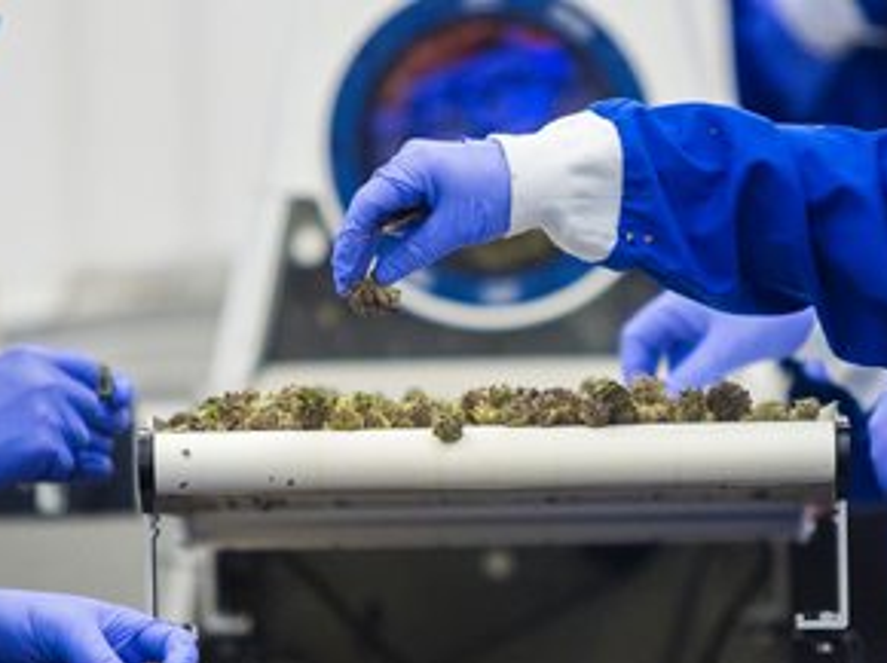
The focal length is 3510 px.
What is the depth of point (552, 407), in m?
2.696
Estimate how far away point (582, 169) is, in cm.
249.7
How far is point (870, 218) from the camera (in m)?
2.549
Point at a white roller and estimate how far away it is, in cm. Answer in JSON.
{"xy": [497, 459], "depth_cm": 267.2}
